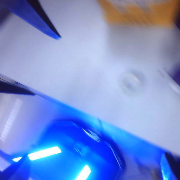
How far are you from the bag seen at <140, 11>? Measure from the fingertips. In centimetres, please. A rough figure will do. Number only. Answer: 30
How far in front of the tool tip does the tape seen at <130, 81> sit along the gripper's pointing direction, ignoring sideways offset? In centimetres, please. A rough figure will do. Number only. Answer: 27
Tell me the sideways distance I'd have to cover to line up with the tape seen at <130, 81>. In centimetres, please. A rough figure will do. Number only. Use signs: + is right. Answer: 4
